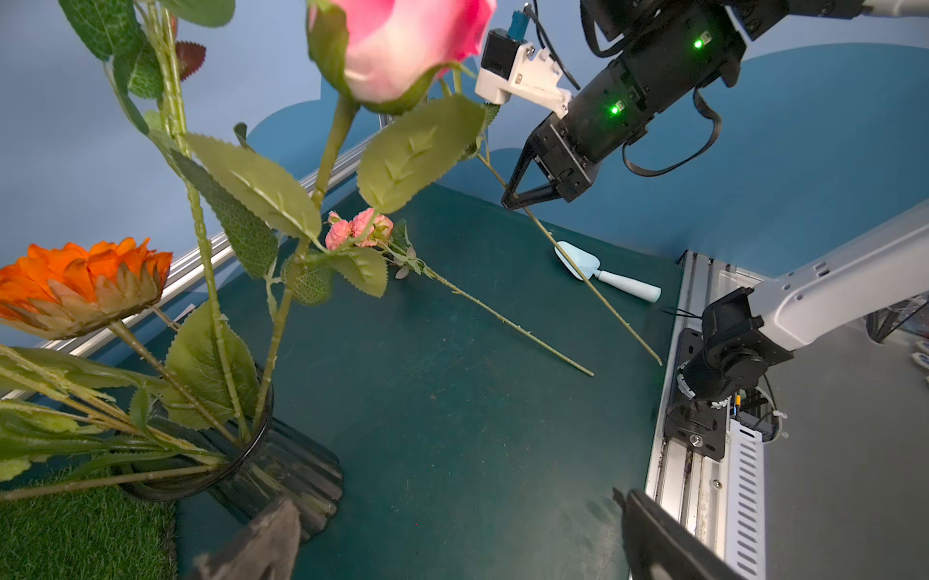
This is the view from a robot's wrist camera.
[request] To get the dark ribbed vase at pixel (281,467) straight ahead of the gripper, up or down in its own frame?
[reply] Down.
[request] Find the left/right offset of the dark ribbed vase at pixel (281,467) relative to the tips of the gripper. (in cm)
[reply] Left by 14.9 cm.
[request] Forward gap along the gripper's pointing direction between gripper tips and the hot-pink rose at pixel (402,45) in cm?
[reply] About 4.3 cm.
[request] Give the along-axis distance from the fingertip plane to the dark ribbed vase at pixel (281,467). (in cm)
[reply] About 12.9 cm.
